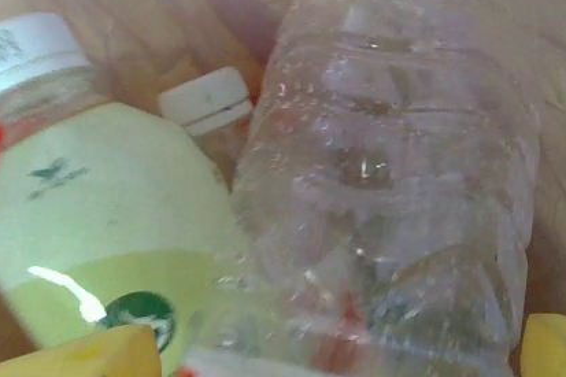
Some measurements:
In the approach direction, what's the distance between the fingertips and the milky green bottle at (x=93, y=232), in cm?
3.3 cm more.
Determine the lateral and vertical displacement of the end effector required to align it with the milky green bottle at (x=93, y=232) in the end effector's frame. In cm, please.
Shift it 5.6 cm left and 0.1 cm up.
